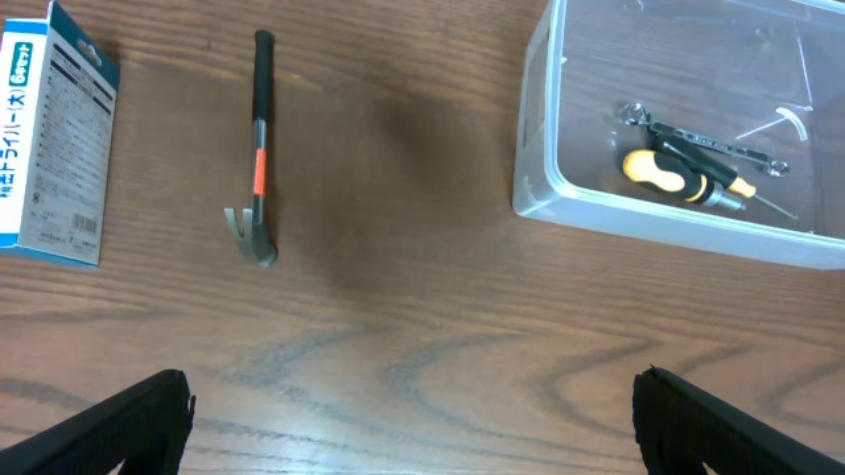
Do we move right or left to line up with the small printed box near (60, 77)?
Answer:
left
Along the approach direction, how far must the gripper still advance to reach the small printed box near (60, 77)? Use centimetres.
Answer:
19.8 cm
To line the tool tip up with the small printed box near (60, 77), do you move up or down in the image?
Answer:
up
